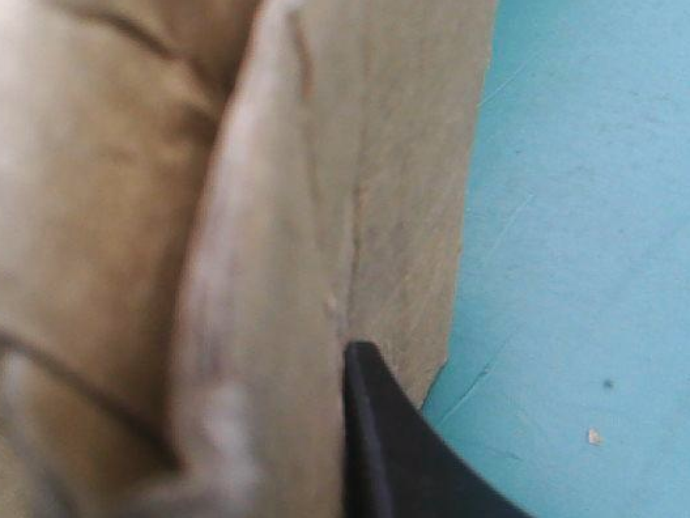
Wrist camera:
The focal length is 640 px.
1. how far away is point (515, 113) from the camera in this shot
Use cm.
Approx. 24.2 centimetres.
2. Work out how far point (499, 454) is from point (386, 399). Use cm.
Approx. 12.3 centimetres.
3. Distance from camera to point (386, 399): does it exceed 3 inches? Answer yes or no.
Yes.
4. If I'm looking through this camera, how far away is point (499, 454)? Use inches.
Approx. 8.1 inches.
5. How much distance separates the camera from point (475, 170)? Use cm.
Approx. 23.8 centimetres.
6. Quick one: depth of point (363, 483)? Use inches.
Approx. 3.1 inches.
